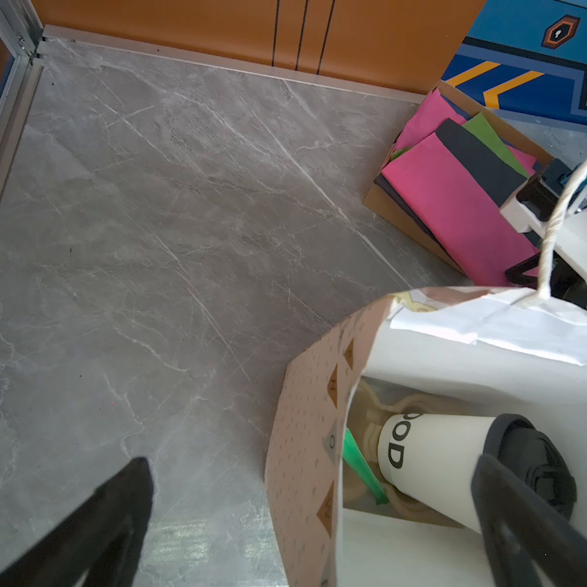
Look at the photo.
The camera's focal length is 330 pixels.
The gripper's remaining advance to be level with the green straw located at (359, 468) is 5 inches.
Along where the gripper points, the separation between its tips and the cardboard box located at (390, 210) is 14 inches.
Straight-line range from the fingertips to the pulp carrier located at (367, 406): 10 inches.
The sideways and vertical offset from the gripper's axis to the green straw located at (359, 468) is 2 inches right and 7 inches down.
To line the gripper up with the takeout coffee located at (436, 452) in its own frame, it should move 4 inches right and 5 inches down.
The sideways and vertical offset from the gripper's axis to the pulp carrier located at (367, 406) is 2 inches right and 6 inches down.
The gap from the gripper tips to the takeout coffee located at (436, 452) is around 8 inches.
